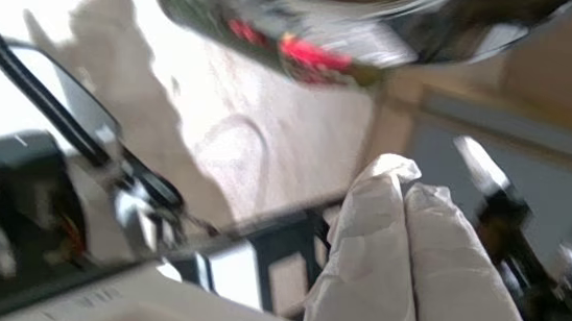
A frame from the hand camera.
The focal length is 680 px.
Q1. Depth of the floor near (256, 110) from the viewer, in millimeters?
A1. 1386 millimeters

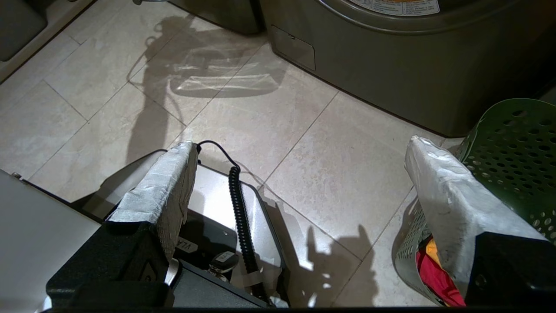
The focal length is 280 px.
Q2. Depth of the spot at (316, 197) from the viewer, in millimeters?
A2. 800 millimeters

